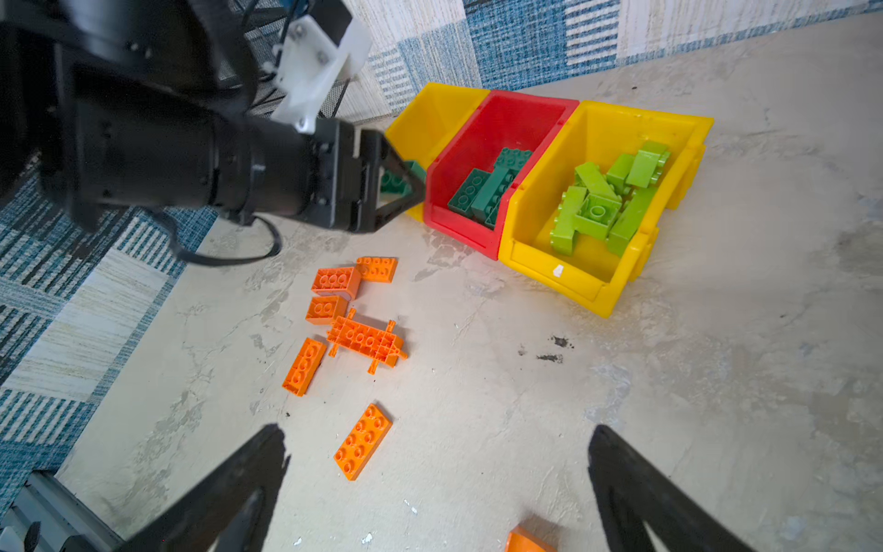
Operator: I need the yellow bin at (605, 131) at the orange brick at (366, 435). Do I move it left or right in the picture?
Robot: left
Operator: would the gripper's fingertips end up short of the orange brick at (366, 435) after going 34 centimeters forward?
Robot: no
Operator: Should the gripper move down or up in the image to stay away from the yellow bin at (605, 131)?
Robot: down
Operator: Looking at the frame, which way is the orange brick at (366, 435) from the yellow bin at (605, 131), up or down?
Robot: down
